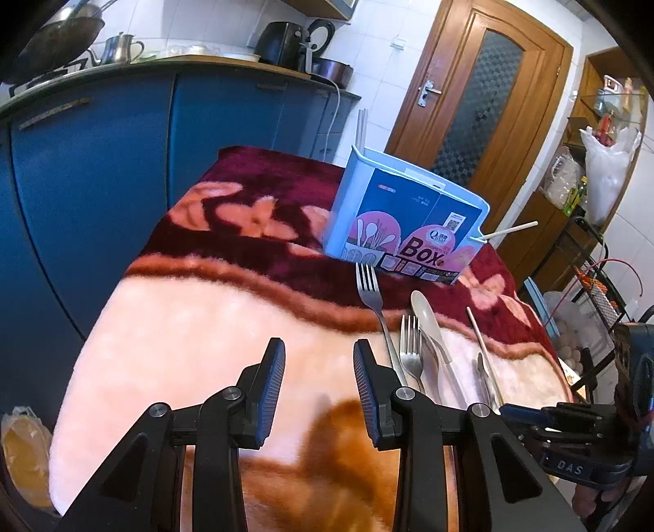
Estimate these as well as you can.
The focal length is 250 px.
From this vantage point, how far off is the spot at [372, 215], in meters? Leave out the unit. 0.229
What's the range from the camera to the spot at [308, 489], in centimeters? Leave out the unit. 10.9
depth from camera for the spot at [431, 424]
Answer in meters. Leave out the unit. 0.062
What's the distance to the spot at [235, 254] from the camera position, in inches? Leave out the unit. 9.0
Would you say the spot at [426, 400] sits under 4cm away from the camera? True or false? false
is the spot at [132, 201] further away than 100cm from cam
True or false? false
